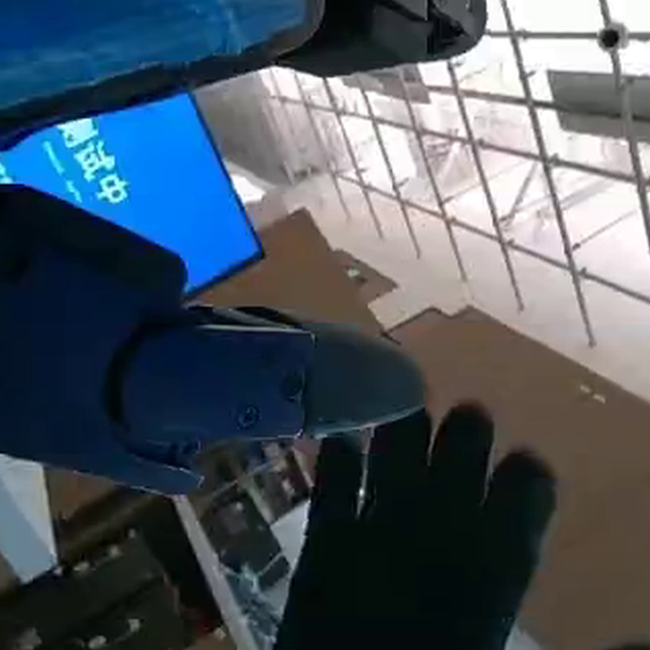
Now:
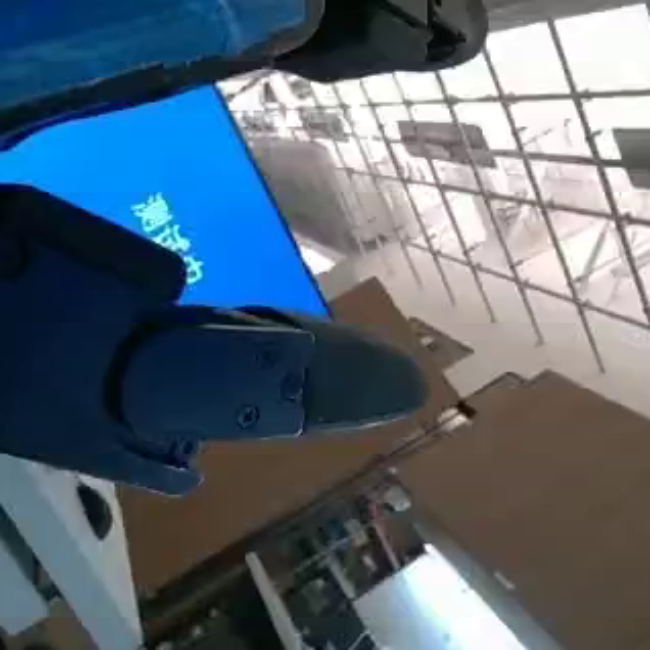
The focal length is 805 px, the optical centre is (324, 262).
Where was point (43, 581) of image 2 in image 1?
out of view
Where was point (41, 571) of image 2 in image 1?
out of view
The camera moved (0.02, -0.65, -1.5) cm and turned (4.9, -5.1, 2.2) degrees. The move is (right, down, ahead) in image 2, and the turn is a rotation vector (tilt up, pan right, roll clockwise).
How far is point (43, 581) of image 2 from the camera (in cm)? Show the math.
Same point in image 1: out of view, so can't triangulate
Estimated depth ~ 102.1 cm
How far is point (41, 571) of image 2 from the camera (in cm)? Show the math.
Same point in image 1: out of view, so can't triangulate
Estimated depth ~ 102.4 cm
